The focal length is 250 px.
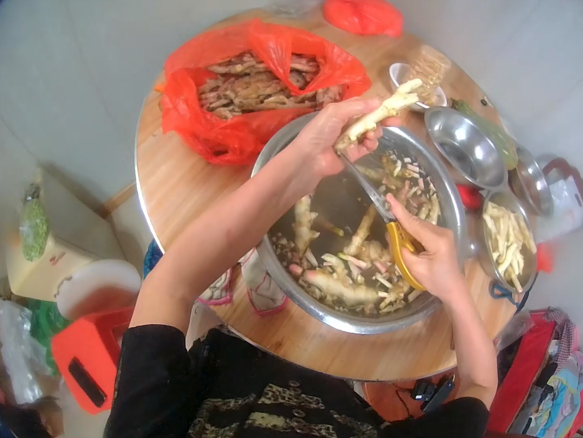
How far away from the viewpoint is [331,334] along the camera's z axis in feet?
1.265

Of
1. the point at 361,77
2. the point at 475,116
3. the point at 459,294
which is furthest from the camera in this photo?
the point at 475,116

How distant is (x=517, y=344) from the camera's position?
0.938 meters

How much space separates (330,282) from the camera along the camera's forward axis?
0.342 metres

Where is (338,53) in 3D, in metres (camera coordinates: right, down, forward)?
(0.081, -0.317, 0.394)

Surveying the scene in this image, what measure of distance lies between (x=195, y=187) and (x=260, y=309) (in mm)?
248

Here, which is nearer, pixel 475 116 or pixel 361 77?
pixel 361 77

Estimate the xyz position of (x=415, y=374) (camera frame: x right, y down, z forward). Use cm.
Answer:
(23.3, 30.6, 37.4)

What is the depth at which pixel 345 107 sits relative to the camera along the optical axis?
265 millimetres

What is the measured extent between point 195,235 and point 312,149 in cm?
16.1

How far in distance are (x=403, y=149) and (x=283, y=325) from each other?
0.393 metres

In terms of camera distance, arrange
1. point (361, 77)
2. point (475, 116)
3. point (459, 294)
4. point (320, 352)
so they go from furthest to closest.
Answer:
1. point (475, 116)
2. point (361, 77)
3. point (320, 352)
4. point (459, 294)

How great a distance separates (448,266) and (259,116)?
1.225 feet

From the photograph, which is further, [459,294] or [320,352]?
[320,352]

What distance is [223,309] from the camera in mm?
376

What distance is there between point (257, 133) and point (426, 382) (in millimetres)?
916

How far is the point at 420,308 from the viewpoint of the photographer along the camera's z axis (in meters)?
0.326

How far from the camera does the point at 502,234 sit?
414 millimetres

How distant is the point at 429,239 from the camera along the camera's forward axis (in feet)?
0.848

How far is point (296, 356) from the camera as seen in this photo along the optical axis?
1.205 ft

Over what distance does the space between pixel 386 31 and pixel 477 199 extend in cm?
74.8

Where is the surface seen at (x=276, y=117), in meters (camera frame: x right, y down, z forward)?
(-0.028, -0.176, 0.411)

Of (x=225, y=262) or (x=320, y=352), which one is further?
(x=320, y=352)
